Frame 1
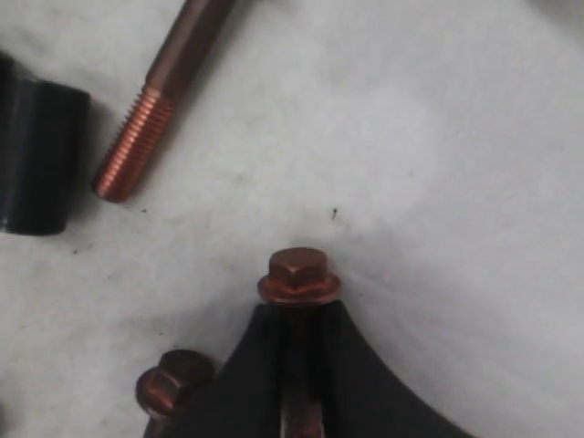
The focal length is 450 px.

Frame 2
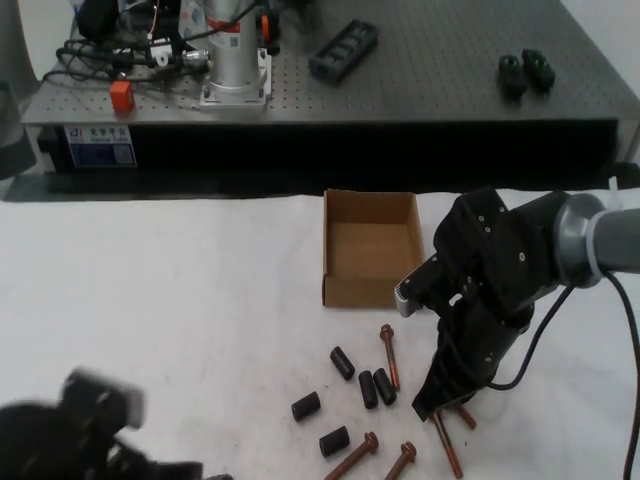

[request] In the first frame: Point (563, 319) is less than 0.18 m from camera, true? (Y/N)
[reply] Y.
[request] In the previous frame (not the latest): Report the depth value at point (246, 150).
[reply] 0.114 m.
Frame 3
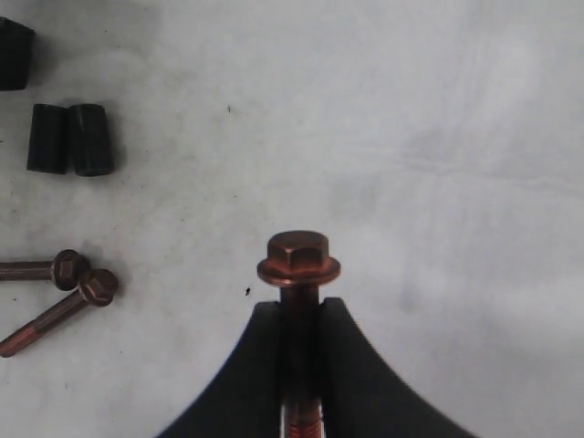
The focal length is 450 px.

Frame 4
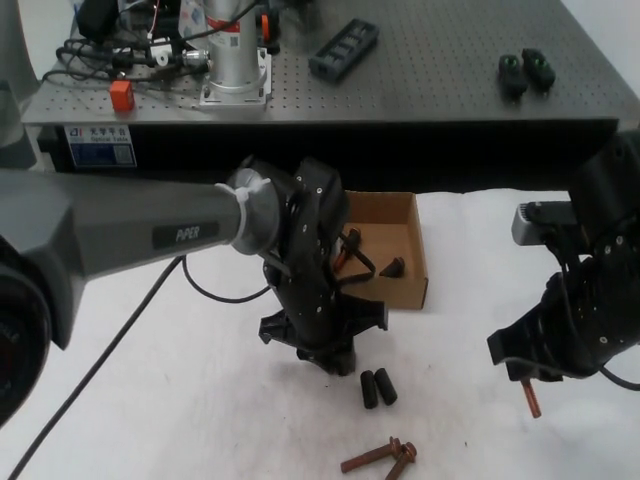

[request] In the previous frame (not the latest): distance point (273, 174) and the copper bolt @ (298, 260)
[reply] 0.131 m.
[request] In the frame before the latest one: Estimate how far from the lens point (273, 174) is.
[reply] 0.224 m.
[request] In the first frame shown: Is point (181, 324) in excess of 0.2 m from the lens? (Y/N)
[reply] N.
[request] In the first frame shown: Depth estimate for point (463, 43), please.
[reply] 0.114 m.
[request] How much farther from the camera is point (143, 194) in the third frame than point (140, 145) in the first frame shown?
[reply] 0.127 m.
